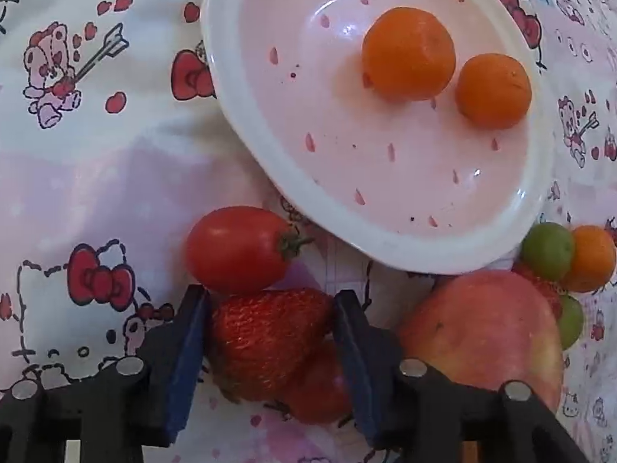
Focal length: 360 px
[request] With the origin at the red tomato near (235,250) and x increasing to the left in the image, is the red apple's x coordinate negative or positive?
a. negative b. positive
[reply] a
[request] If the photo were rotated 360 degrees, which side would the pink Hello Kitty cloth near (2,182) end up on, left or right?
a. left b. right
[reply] a
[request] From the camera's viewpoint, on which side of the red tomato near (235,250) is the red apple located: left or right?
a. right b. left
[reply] a
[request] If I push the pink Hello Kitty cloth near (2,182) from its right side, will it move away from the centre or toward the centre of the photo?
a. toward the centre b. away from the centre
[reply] b
